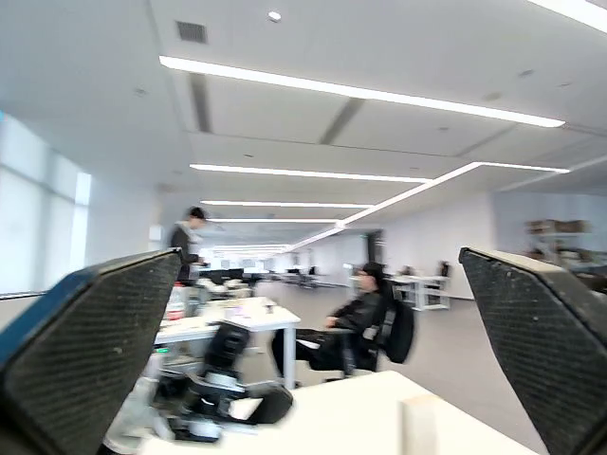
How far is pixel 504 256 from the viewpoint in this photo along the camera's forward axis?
78 millimetres

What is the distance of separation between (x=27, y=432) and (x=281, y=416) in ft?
0.729

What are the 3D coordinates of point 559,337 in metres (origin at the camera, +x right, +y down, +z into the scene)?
(0.050, 0.020, 0.058)

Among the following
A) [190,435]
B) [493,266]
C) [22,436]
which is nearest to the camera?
[22,436]

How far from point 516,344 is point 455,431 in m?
0.666

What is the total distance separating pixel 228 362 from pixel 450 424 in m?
0.557

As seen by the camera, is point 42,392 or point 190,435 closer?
point 42,392

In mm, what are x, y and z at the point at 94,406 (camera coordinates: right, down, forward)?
(-46, 34, 59)

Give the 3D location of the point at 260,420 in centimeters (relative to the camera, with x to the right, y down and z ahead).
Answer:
(-4.9, 15.8, 25.3)

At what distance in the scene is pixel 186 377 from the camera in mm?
278

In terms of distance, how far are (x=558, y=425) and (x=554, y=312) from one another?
2.3 cm

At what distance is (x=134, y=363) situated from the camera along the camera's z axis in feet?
0.237

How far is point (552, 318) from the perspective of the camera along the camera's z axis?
0.060 metres

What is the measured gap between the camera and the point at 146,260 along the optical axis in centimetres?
7.9

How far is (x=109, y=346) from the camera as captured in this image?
0.064 metres

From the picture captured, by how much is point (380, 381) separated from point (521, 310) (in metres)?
0.898

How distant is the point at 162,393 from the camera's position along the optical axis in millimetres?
284

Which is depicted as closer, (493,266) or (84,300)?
(84,300)

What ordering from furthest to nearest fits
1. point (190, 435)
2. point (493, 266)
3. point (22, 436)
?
point (190, 435) → point (493, 266) → point (22, 436)

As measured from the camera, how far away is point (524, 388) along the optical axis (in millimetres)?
70

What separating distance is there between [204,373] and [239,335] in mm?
48

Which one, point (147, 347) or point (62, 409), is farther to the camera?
point (147, 347)

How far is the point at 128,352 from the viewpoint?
0.231 ft
